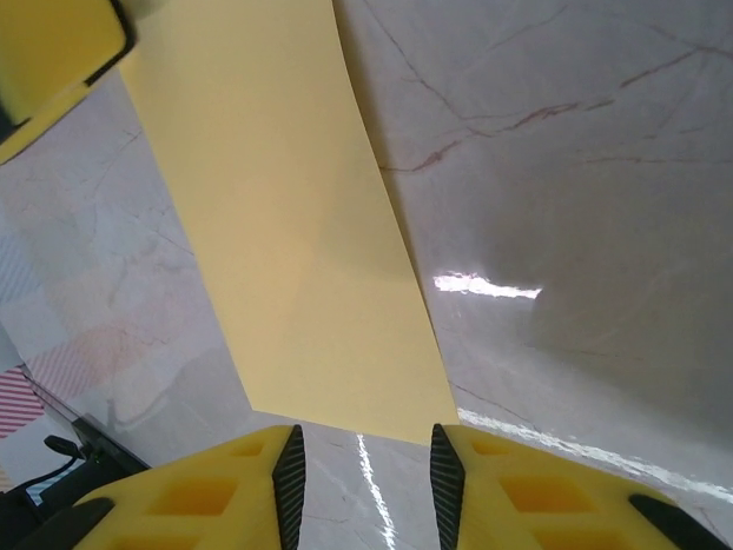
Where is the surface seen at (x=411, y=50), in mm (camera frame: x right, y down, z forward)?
(9, -44, 89)

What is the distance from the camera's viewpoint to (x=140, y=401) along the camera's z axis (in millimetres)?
319

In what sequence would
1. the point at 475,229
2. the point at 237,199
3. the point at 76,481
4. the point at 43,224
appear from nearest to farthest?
the point at 475,229
the point at 237,199
the point at 43,224
the point at 76,481

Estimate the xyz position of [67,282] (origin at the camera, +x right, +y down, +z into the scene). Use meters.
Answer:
(-0.201, 0.005, 0.306)

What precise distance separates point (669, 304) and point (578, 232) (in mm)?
20

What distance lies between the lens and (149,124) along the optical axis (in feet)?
0.520

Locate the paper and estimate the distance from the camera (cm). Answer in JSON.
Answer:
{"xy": [283, 225], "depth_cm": 13.7}

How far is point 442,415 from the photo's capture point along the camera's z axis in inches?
5.10

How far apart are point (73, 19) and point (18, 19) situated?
13 mm

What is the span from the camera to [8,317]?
52.2 centimetres

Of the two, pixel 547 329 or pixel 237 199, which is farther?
pixel 237 199

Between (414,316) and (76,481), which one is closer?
(414,316)

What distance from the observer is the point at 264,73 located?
0.115m

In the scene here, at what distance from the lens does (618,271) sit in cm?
8.4

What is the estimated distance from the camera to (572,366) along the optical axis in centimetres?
9.8

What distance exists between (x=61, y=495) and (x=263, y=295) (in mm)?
395

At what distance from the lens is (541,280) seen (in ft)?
0.308
